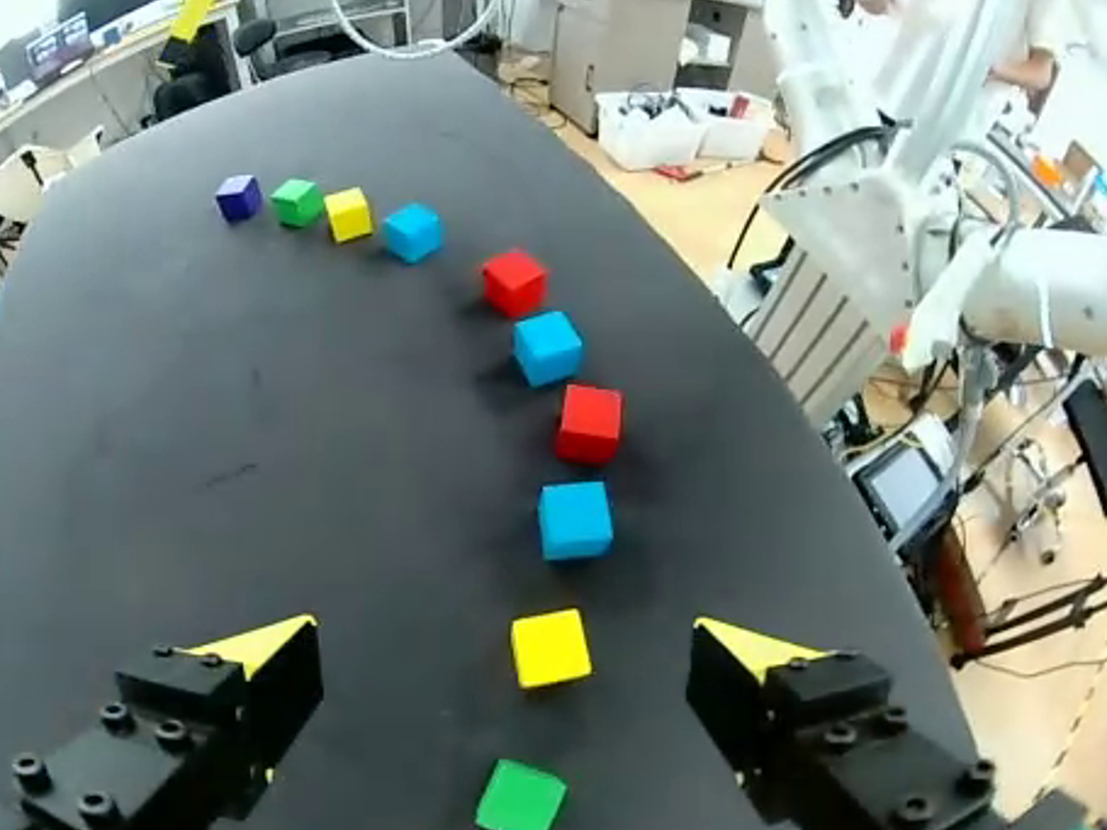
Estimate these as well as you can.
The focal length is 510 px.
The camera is 25.8 cm above the table.
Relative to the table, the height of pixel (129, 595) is 0.0 cm.
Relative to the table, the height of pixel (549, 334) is 3.0 cm.
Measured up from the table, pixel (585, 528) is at 3.0 cm.
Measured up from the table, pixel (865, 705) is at 18.5 cm.
